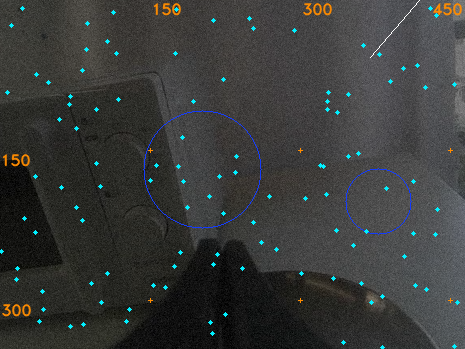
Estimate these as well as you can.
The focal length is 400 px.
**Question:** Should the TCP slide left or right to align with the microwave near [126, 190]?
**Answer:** Left

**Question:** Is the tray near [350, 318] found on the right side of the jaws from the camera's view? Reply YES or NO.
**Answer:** YES

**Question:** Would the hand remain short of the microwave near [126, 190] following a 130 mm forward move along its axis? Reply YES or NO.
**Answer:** YES

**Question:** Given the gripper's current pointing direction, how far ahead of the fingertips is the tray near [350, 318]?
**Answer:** 204 mm

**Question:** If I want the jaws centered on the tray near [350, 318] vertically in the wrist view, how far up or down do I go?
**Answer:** Down by 198 mm

